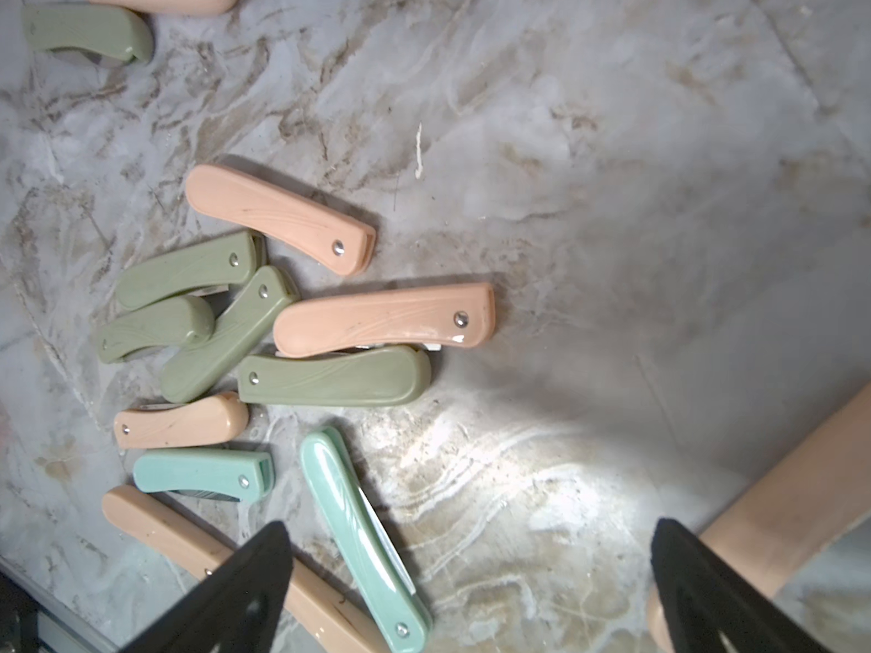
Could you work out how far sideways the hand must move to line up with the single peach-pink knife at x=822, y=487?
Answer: 95 mm to the right or so.
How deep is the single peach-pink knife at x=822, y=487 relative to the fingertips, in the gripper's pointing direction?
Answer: Roughly 11 mm ahead of the tips.
